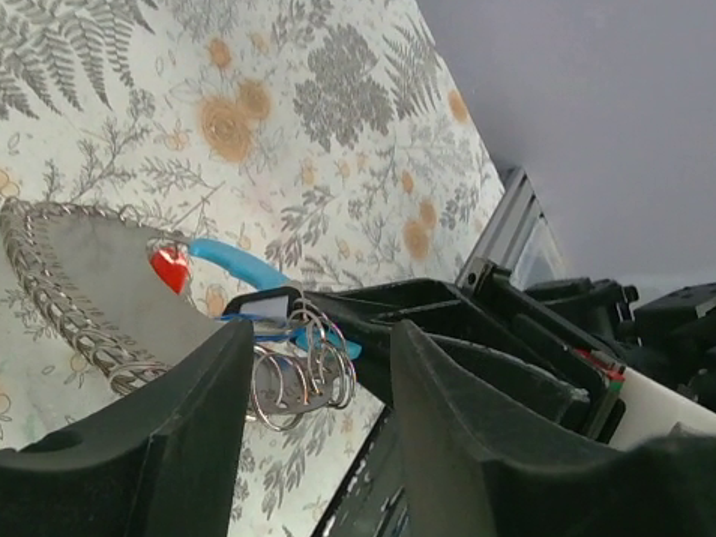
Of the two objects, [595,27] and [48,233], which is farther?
[595,27]

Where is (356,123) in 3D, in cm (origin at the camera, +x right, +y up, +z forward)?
(-0.2, 12.5, 50.2)

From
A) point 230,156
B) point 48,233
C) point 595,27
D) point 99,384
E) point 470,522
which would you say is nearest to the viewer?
point 470,522

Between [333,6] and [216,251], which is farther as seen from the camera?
[333,6]

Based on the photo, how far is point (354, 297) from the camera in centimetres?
26.3

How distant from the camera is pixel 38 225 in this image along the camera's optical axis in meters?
0.234

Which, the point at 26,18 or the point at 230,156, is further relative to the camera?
the point at 230,156

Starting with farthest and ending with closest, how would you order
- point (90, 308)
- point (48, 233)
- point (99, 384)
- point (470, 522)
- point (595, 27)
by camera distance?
point (595, 27) → point (99, 384) → point (48, 233) → point (90, 308) → point (470, 522)

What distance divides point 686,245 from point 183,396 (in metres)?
0.798

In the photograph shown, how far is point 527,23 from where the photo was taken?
67.4 cm

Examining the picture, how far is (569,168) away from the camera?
760 millimetres

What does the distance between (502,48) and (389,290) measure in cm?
53.6

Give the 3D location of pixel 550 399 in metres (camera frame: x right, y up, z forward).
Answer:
(0.064, -0.044, 0.200)

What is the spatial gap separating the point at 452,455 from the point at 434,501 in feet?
0.057

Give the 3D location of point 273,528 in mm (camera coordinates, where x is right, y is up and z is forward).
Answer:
(-50, -153, 344)

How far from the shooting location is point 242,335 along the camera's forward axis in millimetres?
130

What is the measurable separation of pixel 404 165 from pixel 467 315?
0.319m

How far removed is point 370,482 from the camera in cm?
41.7

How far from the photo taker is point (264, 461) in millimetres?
349

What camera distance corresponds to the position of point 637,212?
75.5 centimetres

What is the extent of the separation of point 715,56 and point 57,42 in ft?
2.096

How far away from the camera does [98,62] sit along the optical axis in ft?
1.029

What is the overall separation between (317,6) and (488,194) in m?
0.301
